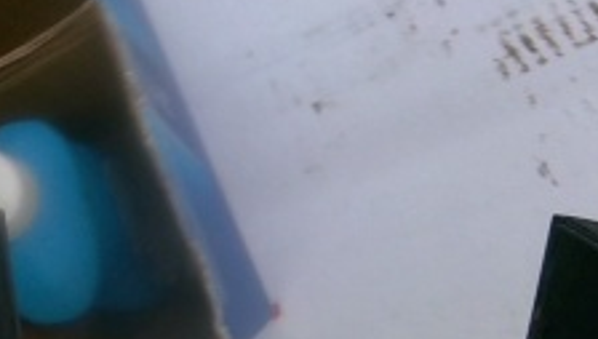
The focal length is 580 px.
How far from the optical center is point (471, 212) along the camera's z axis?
377 millimetres

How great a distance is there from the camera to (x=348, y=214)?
377 millimetres

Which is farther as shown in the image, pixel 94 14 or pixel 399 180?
pixel 399 180

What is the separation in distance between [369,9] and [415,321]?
202mm

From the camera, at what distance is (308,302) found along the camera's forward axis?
0.37 m

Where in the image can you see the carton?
[182, 164]

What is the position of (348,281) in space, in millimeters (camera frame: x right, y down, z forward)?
(30, 72, 371)

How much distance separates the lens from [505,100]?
1.269 feet

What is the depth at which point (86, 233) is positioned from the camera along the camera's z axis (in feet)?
0.71

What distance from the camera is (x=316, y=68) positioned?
0.39m

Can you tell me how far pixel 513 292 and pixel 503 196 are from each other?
2.33 inches

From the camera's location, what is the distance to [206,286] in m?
0.21

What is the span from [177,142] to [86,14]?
0.07m

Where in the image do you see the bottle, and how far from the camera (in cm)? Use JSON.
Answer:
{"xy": [54, 228], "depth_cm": 20.5}

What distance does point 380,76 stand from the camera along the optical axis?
39.0 centimetres

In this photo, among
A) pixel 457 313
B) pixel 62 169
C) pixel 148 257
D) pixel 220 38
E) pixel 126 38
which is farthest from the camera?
pixel 220 38

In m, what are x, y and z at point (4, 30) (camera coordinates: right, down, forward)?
(-0.192, -0.091, 0.362)

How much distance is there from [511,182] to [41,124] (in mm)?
281

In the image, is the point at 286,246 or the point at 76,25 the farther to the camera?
the point at 286,246
